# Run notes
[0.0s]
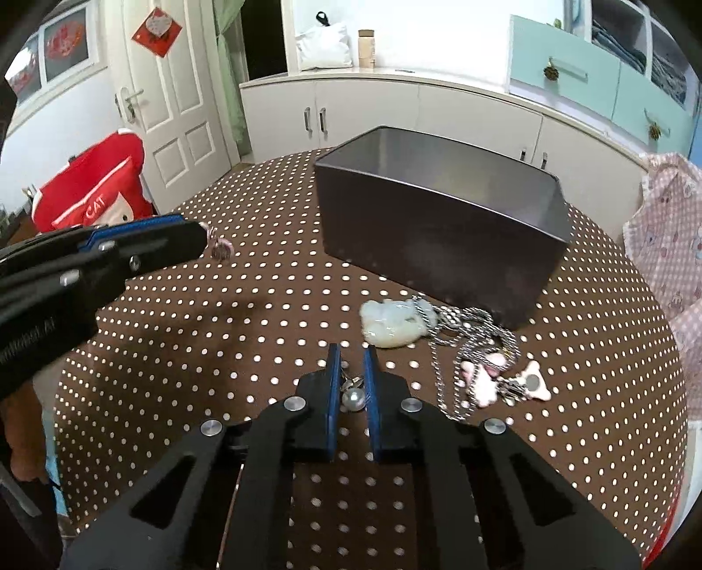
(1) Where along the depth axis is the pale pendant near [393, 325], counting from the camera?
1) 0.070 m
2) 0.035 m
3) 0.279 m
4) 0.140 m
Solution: 4
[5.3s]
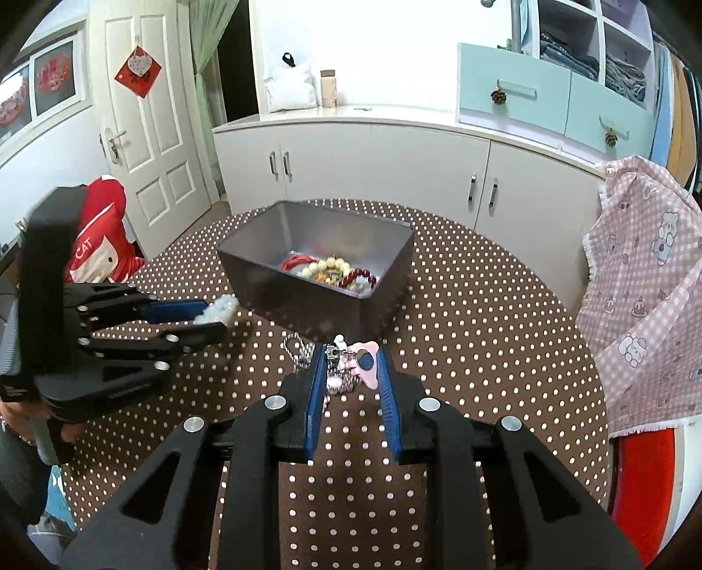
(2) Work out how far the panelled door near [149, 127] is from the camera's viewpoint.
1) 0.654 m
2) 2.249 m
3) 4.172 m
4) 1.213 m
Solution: 4
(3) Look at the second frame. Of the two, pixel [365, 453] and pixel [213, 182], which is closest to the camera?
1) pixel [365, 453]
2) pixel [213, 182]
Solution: 1
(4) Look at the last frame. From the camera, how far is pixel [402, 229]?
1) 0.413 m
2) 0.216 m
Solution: 2
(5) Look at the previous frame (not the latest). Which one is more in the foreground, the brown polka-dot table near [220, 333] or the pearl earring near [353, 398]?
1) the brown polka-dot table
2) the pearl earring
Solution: 2
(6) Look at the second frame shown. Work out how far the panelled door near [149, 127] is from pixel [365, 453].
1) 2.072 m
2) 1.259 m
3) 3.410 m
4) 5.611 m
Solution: 1
